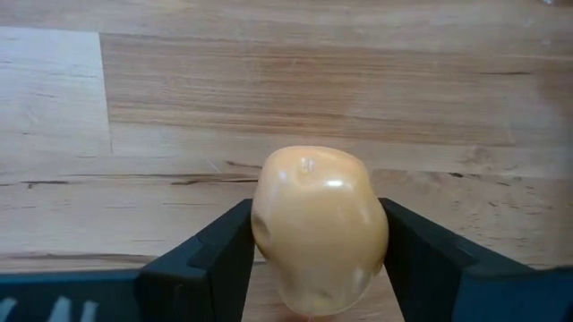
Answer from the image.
Operator: Do you know how wide the beige potato is? No need to be exact.
Robot: 39 mm.
Operator: I'm curious how long the beige potato is. No need to be exact.
Robot: 55 mm.
Operator: From the camera, how far is the beige potato? No need to be exact.
Robot: 82 mm.
